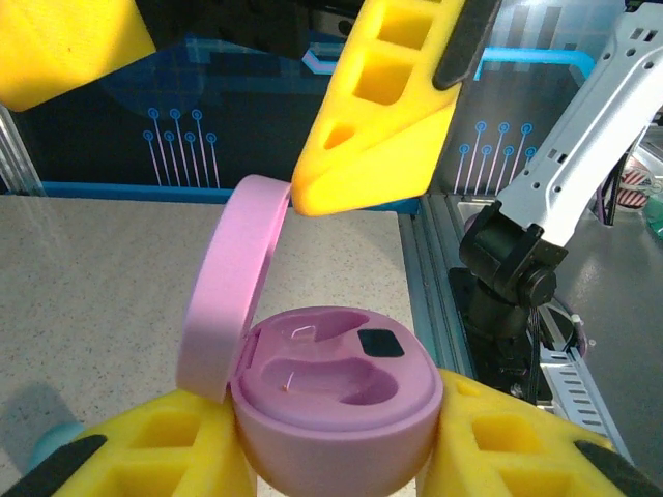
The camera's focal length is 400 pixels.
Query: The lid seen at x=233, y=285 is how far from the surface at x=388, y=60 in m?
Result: Approx. 0.055 metres
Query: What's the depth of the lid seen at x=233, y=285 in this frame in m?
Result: Approx. 0.058 metres
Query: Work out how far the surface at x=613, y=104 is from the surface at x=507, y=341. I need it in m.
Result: Approx. 0.250 metres
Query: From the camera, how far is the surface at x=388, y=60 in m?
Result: Approx. 0.081 metres
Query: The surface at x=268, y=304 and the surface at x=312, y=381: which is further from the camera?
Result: The surface at x=268, y=304
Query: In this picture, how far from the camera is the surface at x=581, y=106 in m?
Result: Approx. 0.334 metres
